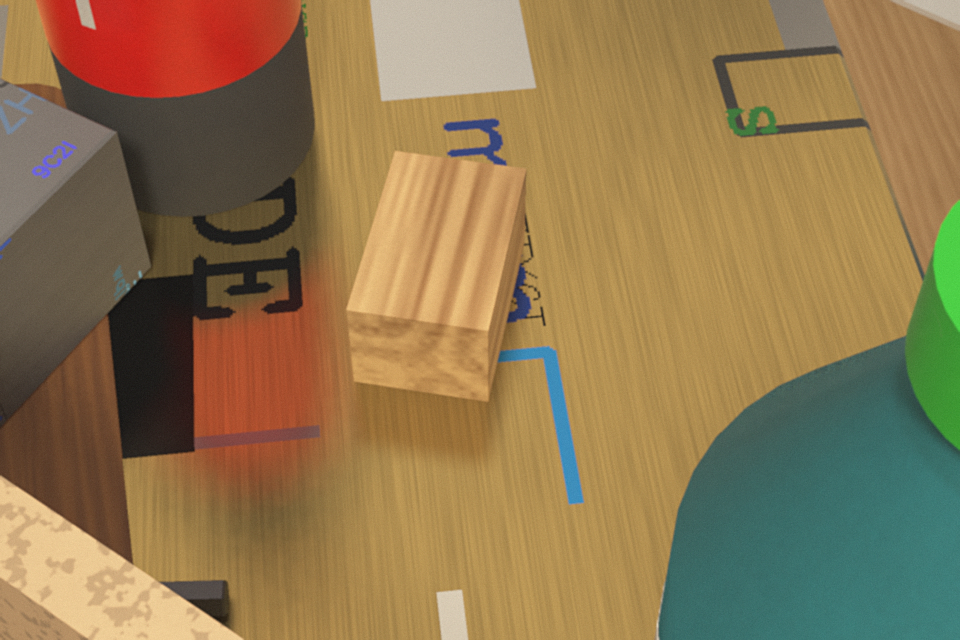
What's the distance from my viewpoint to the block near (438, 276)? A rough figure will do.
Approx. 35 cm
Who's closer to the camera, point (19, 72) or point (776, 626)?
Point (776, 626)
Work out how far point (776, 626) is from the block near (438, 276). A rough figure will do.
Approx. 19 cm
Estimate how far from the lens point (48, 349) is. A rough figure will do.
Approx. 36 cm
